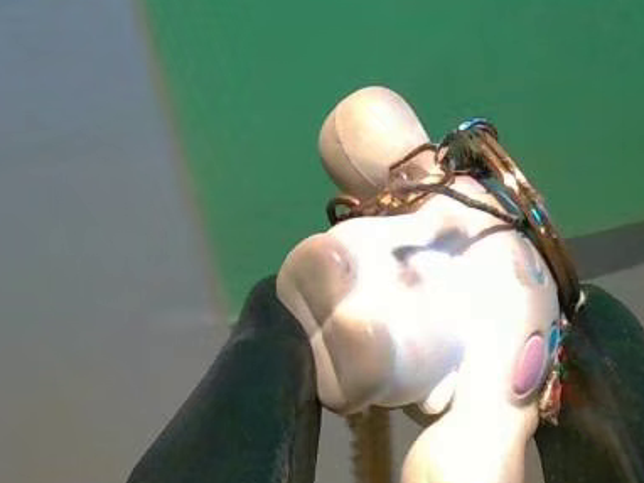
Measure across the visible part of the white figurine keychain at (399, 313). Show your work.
Real size ≈ 3.6 cm
Endpoints: (279, 278), (559, 360)
Size in the image = √((559 − 279)² + (360 − 278)²) = 292 px
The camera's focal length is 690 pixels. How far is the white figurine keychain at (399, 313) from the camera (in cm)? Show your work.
Distance from the camera = focal length × real size / size in the image = 690 × 3.6 / 292 = 8.5 cm
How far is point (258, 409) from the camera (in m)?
0.069
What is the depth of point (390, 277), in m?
0.082
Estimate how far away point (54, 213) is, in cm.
31.4
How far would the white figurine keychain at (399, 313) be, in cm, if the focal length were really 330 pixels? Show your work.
Distance from the camera = focal length × real size / size in the image = 330 × 3.6 / 292 = 4.1 cm
